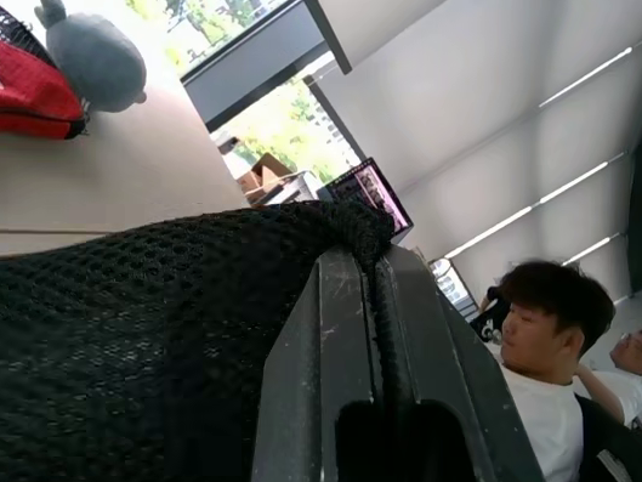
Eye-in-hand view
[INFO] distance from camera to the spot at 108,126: 43.3 cm
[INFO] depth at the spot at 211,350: 10.1 cm
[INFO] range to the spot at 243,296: 10.2 cm
